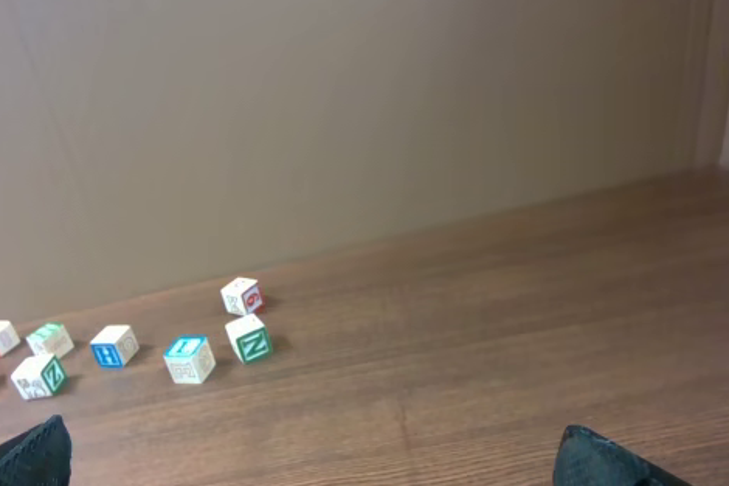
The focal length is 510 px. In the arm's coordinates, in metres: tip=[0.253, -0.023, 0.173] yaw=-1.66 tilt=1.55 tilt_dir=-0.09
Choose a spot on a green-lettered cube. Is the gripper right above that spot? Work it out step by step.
Green-lettered cube: pixel (247, 329)
Going straight down, the gripper lands: below the picture
Offset right in the picture ≈ -0.095 m
Offset up in the picture ≈ 0.313 m
Picture right, in the arm's axes = (cos(yaw), sin(yaw)) = (cos(-1.66), sin(-1.66)) = (-0.089, -0.996)
Picture up, in the arm's axes = (-sin(yaw), cos(yaw)) = (0.996, -0.089)
Move = offset right × picture right + offset up × picture up = -0.095 × (-0.089, -0.996) + 0.313 × (0.996, -0.089) = (0.320, 0.067) m
New position = tip + move = (0.253, -0.023) + (0.320, 0.067) = (0.573, 0.044) m
Length of the move = √(0.320² + 0.067²) = 0.327 m
Lined up (within 0.02 m)? 0.327 ≥ 0.02, so no
